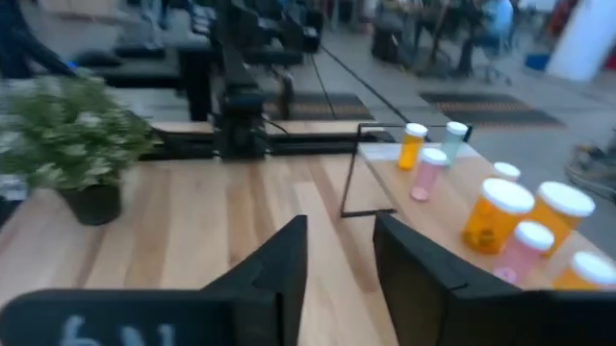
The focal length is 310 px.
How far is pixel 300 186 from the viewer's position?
62.4 centimetres

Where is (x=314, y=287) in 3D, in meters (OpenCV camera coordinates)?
(0.002, 0.157, 0.431)

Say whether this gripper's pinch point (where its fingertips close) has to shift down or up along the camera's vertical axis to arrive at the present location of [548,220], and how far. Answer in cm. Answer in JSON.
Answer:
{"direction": "down", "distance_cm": 2.6}

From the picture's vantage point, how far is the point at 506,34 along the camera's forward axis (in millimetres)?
4775

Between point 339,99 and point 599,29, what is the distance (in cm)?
399.1

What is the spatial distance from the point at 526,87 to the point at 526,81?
0.392 m

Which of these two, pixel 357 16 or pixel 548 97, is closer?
pixel 548 97

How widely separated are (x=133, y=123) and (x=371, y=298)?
41.5 cm

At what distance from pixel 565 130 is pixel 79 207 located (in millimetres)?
4452

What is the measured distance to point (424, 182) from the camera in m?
0.373

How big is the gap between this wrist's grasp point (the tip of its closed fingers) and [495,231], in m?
0.260

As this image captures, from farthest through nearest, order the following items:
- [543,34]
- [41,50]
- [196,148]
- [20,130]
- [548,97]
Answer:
[543,34]
[548,97]
[196,148]
[41,50]
[20,130]

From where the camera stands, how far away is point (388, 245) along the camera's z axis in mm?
86

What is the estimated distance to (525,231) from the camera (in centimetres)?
25.4

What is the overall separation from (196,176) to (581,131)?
175.42 inches

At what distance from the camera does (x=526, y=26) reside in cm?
493.3

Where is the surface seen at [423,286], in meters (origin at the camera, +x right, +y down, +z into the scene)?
(0.024, 0.024, 0.067)

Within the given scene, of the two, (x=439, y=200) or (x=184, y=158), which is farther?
(x=184, y=158)

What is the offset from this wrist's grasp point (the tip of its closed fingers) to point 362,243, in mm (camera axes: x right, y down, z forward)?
(71, 94, 402)

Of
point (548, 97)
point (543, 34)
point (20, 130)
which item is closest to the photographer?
point (20, 130)

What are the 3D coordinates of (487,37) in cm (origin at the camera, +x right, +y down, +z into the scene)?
(268.4, -212.6, 473.9)

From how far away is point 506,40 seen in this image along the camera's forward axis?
15.844 feet

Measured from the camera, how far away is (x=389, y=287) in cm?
8.7

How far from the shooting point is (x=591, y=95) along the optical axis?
15.556 feet

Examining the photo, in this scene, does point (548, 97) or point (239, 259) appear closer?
point (239, 259)

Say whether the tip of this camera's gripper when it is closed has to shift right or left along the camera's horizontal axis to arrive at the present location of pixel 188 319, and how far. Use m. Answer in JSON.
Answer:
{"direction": "left", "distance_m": 0.025}

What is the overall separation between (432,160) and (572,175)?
311.1 centimetres
